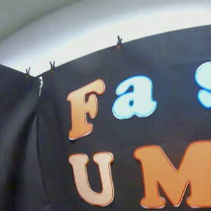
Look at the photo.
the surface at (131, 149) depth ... 89.9 centimeters
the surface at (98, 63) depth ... 122.9 centimeters
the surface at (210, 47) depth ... 83.0 centimeters
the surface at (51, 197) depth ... 111.1 centimeters
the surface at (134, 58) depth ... 107.0 centimeters
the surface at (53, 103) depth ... 136.5 centimeters
